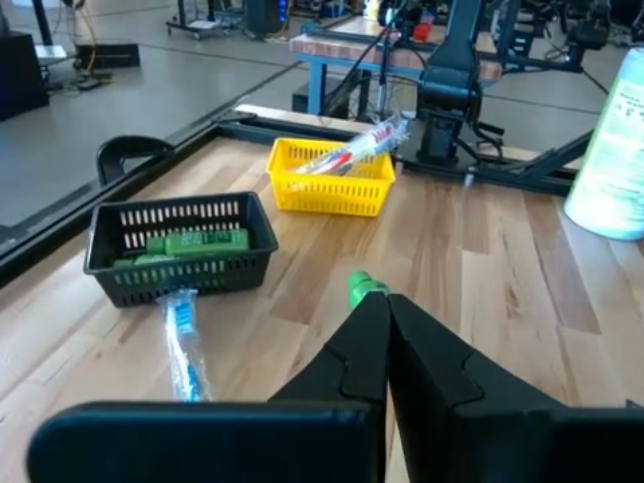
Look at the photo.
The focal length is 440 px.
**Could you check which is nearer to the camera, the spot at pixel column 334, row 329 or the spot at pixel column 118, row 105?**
I'd say the spot at pixel column 334, row 329.

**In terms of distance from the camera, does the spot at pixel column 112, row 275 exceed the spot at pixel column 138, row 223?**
No.

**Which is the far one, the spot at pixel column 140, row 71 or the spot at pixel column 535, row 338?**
The spot at pixel column 140, row 71 is the farther one.

